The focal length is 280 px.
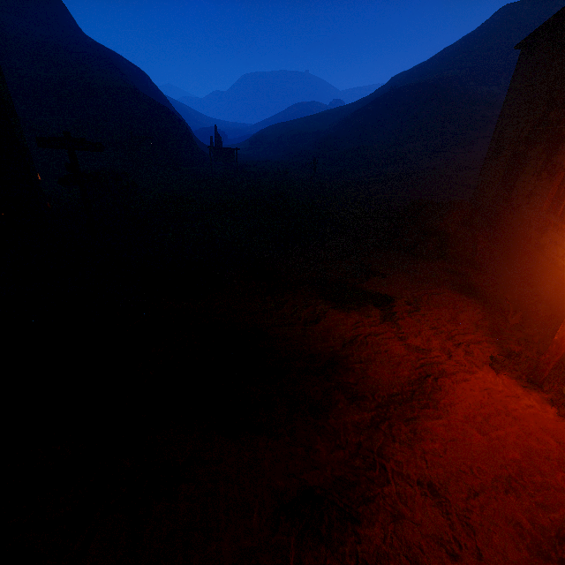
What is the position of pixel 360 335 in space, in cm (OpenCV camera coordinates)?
(158, 106, 572)

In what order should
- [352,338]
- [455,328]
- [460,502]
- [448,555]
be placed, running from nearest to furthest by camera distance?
1. [448,555]
2. [460,502]
3. [352,338]
4. [455,328]

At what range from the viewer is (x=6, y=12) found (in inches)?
1219

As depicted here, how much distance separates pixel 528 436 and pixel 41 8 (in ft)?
183

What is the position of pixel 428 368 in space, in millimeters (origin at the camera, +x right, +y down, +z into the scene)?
(2558, 1507, 4945)

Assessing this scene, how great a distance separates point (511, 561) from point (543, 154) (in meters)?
10.1

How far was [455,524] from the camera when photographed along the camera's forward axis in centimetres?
294

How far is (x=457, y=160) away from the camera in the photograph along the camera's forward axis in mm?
22875

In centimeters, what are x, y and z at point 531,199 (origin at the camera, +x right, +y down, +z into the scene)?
(743, -247, 845)

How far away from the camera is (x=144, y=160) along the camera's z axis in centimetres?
2444

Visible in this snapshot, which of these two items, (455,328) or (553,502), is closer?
(553,502)

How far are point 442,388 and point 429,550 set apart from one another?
2322 mm

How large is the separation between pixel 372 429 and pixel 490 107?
38236 mm

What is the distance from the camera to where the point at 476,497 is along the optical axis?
3172mm

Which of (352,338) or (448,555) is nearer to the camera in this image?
(448,555)

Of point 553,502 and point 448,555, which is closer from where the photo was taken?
point 448,555

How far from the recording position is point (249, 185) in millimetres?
21031

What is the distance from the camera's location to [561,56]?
27.5 ft

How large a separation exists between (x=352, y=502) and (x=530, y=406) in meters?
3.31

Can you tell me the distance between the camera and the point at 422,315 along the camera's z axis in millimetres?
6418

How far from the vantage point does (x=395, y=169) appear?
2614 centimetres

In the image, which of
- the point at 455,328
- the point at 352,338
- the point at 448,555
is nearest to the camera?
the point at 448,555

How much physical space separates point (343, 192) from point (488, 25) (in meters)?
44.5
